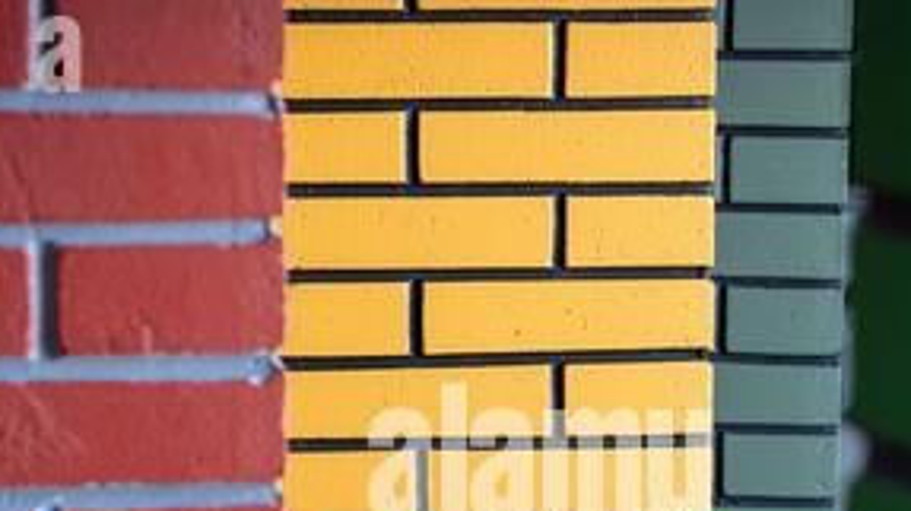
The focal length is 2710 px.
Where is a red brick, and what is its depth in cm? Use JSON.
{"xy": [169, 299], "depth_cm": 142.4}
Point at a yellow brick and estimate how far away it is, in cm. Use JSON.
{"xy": [569, 147], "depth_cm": 215.2}
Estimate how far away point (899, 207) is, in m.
1.04
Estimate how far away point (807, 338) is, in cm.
253.6
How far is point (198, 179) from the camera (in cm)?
141.7
